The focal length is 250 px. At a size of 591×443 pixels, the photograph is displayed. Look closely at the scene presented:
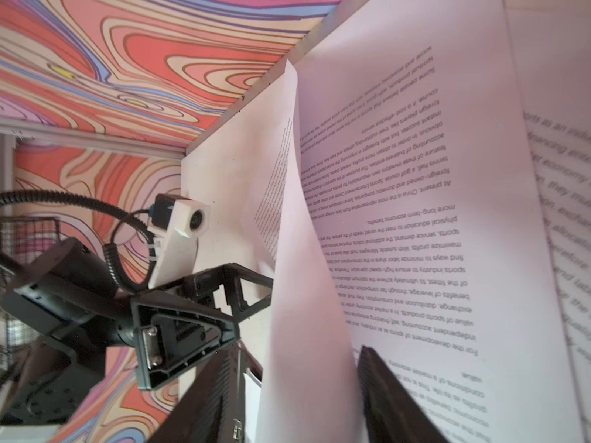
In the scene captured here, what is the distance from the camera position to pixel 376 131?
0.598 feet

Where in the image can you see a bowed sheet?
[311,298]

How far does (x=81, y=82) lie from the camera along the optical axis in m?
0.412

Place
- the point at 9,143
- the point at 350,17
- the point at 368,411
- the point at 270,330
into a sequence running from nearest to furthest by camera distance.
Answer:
the point at 368,411
the point at 270,330
the point at 350,17
the point at 9,143

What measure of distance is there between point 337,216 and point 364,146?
0.057m

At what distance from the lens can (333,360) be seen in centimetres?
9.5

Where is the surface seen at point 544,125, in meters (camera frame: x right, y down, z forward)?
(0.110, -0.040, 0.111)

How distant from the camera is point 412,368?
15.8cm

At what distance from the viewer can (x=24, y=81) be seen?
41.1 centimetres

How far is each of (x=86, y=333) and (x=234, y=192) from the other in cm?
24.1

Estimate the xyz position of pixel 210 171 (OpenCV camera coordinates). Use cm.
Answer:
(-17.4, -9.5, 50.5)

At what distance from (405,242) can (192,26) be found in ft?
1.027

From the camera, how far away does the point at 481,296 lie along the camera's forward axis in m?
0.129

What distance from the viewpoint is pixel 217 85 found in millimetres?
395

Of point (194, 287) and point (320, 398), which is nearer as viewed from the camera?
point (320, 398)

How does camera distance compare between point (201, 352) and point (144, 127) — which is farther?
point (144, 127)

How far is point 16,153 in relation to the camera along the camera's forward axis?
1.879 feet

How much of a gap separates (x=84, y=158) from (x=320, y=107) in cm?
72.2
